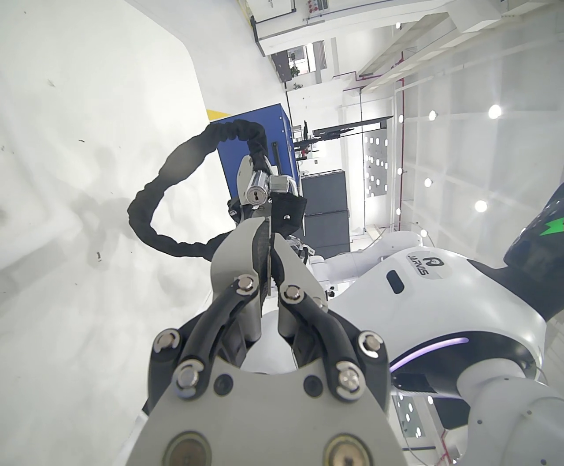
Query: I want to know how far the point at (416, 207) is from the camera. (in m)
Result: 6.244m.
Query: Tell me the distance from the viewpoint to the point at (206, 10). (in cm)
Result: 231.4cm.
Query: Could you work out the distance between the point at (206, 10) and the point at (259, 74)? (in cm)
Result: 266.1cm.
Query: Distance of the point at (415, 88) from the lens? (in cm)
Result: 547.7cm.
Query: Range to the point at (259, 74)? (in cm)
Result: 471.2cm.
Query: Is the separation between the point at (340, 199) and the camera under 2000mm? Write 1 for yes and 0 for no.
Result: 0
